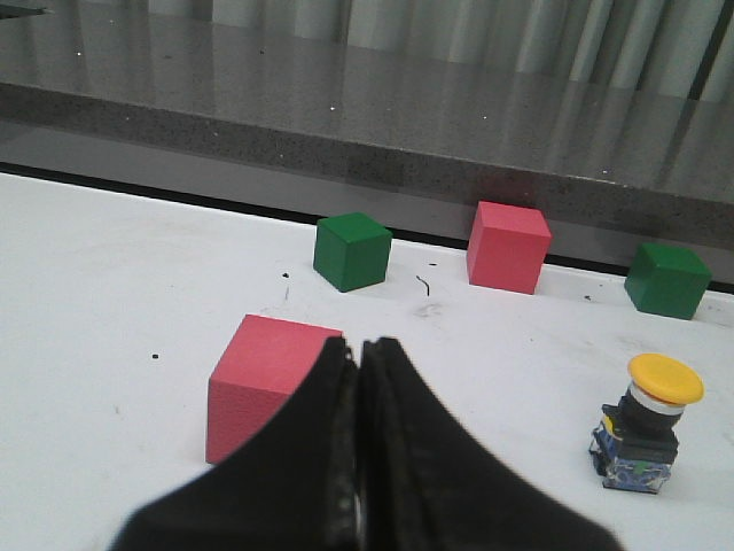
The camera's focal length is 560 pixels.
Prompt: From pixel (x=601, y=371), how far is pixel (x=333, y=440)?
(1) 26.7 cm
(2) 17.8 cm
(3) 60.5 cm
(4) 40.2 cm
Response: (4) 40.2 cm

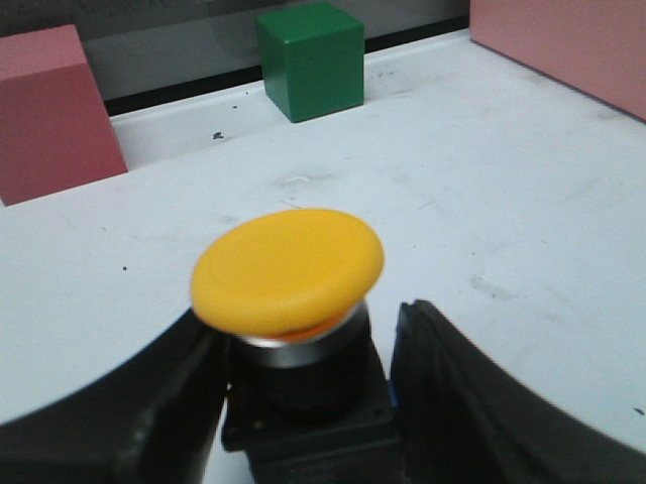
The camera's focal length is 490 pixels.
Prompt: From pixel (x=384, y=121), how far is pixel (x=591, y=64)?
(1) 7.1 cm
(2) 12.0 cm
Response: (2) 12.0 cm

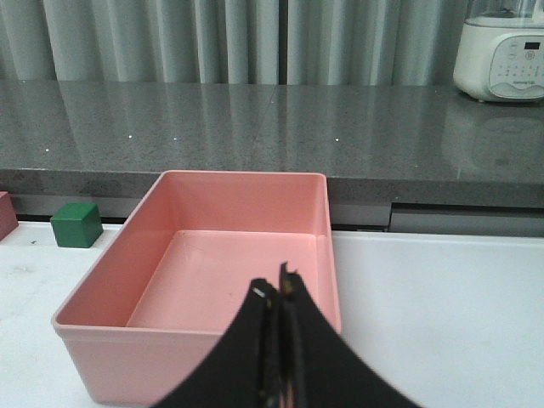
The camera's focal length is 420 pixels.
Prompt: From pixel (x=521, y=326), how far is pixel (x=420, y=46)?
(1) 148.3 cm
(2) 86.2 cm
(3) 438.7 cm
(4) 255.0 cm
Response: (2) 86.2 cm

